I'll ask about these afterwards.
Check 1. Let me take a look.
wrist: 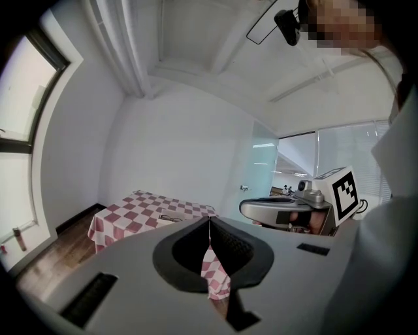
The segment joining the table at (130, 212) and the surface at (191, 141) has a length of 128 centimetres.
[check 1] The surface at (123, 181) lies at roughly 125 centimetres from the camera.
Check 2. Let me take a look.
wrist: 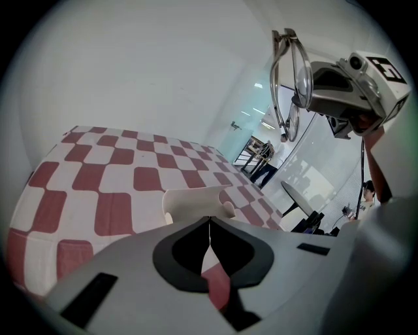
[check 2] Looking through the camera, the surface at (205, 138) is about 137 centimetres away.
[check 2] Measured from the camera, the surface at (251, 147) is 258 centimetres away.
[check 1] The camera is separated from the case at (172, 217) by 56 centimetres.
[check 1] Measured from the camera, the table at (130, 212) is 48 centimetres away.
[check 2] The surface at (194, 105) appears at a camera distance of 98 centimetres.
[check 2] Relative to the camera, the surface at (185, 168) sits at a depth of 34 centimetres.
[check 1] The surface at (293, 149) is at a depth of 249 centimetres.
